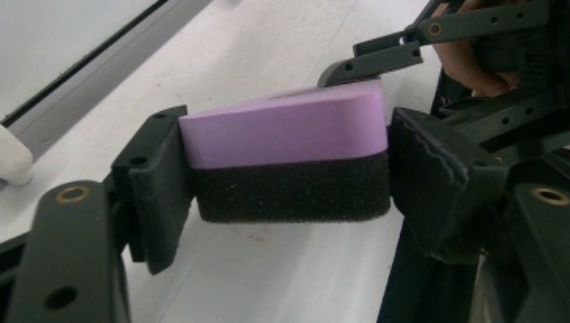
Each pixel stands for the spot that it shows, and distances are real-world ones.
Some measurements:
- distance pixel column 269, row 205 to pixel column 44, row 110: 11.8cm.
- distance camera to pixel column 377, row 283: 20.6cm.
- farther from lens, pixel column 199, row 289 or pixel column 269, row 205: Pixel column 199, row 289.
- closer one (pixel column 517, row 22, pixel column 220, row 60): Pixel column 517, row 22.
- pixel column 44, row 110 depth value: 14.3cm.
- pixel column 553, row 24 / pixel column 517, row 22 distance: 1.8cm.
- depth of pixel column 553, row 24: 14.7cm.
